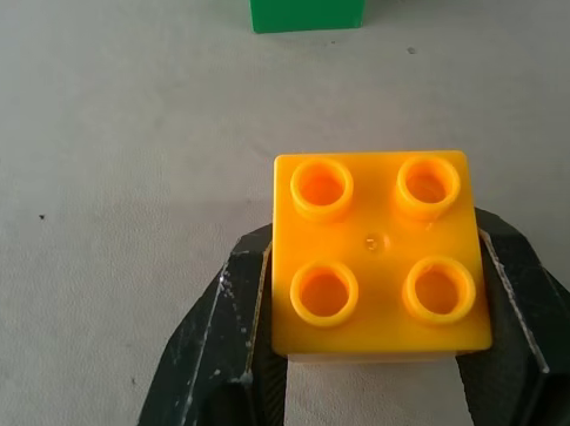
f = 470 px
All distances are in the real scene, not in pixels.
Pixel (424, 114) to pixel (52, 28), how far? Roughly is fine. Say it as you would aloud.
One hundred twenty-two millimetres
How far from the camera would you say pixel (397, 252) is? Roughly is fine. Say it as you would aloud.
Seventy-five millimetres
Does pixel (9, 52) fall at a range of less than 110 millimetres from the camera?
No
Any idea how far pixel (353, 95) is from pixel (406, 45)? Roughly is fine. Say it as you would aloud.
Twenty-six millimetres
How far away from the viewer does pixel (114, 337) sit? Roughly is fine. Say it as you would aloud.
One hundred thirteen millimetres
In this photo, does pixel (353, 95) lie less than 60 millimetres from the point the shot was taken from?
No
